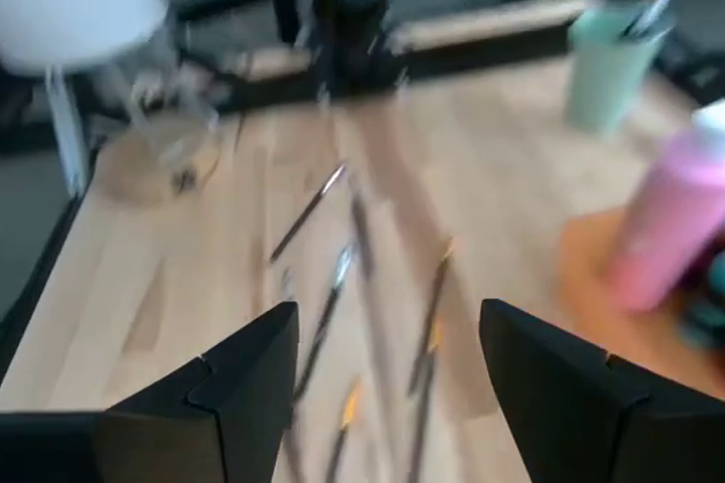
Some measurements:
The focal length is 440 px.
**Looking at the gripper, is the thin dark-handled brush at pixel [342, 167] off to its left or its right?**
left

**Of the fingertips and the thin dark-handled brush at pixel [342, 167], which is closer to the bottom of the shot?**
the fingertips

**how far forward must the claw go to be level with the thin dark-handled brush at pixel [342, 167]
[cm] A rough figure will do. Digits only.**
40

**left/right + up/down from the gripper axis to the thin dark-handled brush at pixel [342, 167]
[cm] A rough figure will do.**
3 left, then 4 down

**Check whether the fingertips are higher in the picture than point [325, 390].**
yes

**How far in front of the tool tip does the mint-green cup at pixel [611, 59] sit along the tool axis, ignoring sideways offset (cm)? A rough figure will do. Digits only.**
36

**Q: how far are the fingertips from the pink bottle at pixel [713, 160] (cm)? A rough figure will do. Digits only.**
23

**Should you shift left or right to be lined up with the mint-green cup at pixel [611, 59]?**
right

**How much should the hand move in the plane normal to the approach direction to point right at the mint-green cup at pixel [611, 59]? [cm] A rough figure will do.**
24 right, then 7 up

